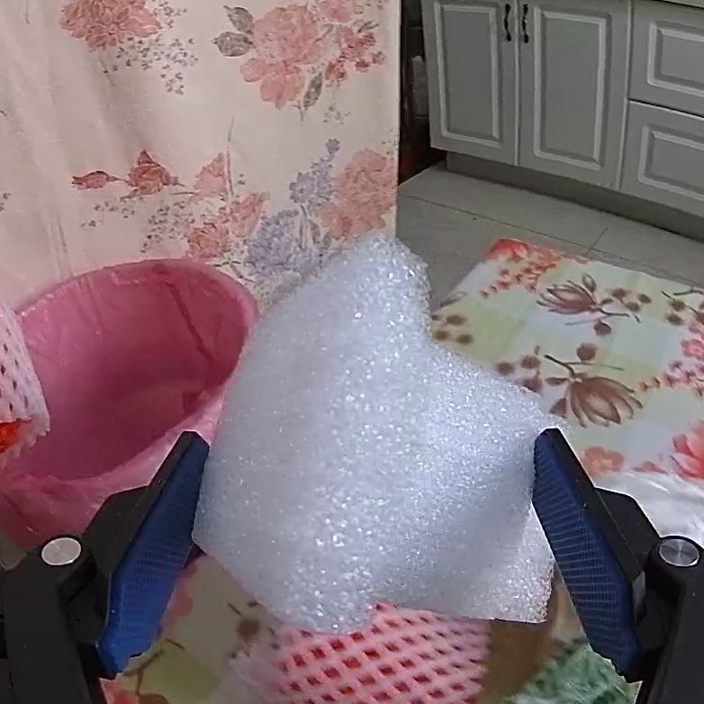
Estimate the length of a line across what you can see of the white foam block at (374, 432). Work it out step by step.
True size ≈ 6.5 cm
Edge pixels: (218, 429), (535, 437)
Size in the image = √((535 − 218)² + (437 − 429)²) = 317 px
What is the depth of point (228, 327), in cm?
42.5
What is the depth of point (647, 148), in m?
1.530
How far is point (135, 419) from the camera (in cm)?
49.6
